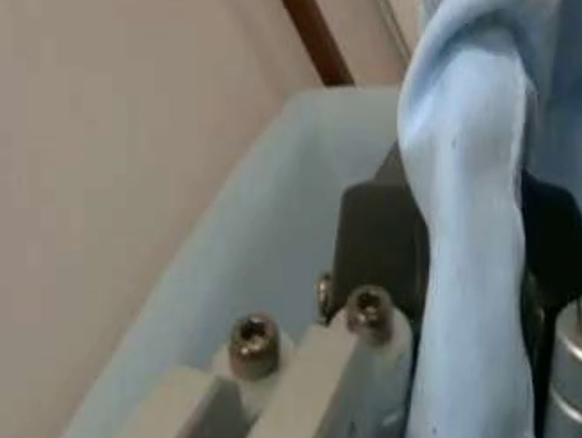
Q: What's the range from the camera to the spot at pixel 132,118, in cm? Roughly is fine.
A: 83 centimetres
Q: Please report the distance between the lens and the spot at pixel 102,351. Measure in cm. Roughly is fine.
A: 76 centimetres
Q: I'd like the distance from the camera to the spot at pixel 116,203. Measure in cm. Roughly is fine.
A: 79 centimetres
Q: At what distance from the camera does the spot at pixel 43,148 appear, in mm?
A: 740 millimetres
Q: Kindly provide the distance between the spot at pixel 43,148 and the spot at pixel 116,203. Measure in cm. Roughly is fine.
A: 10 centimetres
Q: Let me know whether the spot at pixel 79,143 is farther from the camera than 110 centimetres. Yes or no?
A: No
